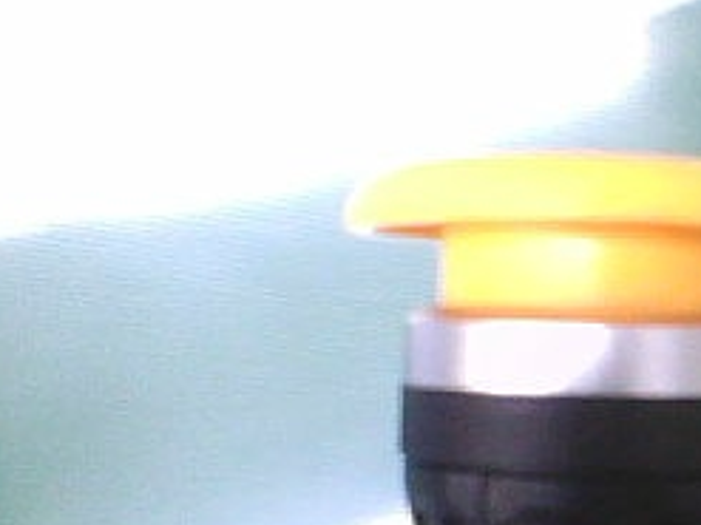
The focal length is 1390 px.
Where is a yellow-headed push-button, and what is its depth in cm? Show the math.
Pixel: (580, 234)
Edges: (584, 154), (584, 319)
Size in the image = 319 - 154 = 165 px
True size ~ 1.3 cm
Depth = focal length * true size / size in the image = 1390 * 1.3 / 165 = 11.0 cm
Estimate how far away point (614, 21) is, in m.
0.214
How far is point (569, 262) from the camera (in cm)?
11.0
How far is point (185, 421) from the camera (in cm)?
20.7
